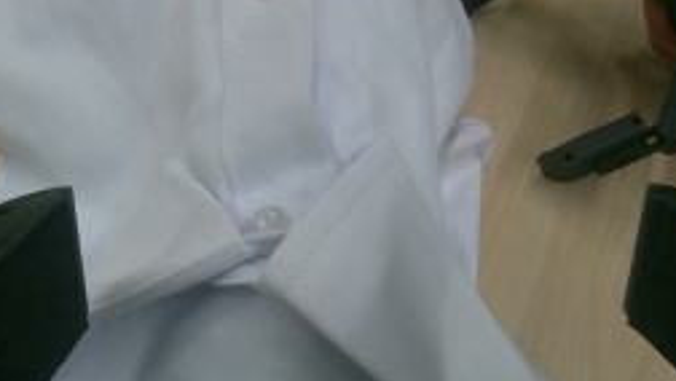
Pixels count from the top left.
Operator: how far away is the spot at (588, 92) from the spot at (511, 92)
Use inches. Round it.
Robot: 2in.
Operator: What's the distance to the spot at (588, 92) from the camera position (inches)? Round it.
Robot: 12in.
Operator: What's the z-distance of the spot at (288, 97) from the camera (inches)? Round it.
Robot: 5in.
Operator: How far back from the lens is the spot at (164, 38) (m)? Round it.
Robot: 0.16m.
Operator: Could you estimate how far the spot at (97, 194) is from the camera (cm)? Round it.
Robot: 17cm.
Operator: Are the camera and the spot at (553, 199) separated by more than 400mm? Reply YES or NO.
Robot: NO.
